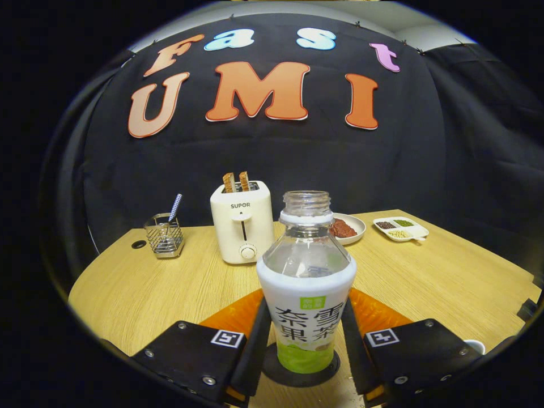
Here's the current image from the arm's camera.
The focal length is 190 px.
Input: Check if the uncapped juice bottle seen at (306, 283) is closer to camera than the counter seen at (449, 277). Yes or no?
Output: Yes.
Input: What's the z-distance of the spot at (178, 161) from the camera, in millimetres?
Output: Roughly 579 mm from the viewpoint.
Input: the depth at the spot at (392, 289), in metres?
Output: About 0.253 m.
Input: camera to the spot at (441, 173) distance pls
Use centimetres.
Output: I'd estimate 72.1 cm.
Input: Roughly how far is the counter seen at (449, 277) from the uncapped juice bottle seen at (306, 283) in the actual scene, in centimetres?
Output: Approximately 40.4 cm.
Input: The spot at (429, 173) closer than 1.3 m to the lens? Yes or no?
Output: Yes.
